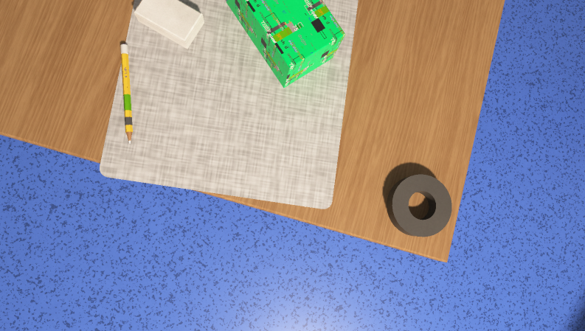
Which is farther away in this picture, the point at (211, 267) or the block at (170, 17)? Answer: the point at (211, 267)
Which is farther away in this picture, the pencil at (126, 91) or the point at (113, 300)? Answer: the point at (113, 300)
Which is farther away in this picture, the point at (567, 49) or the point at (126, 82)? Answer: the point at (567, 49)
